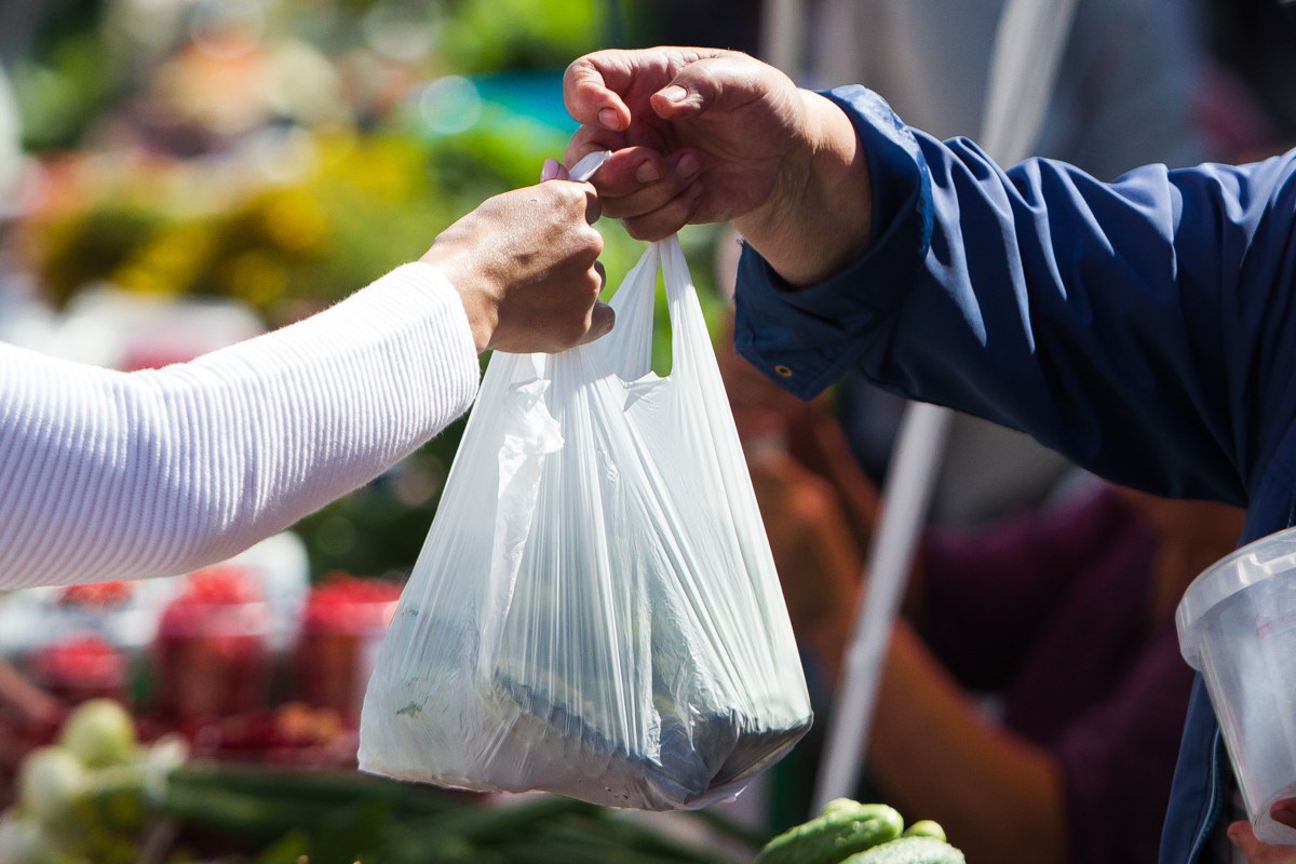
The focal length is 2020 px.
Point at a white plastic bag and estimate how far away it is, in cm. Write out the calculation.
Pixel: (594, 583)
Opposite edges: (551, 790), (672, 238)
Apparent size = √((672 − 551)² + (790 − 238)²) = 565 px
Actual size ≈ 24.5 cm
Distance = focal length × actual size / apparent size = 2020 × 24.5 / 565 = 87.6 cm
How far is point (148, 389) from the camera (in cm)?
78.3
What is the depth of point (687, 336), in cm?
91.6
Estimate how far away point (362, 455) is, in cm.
81.0
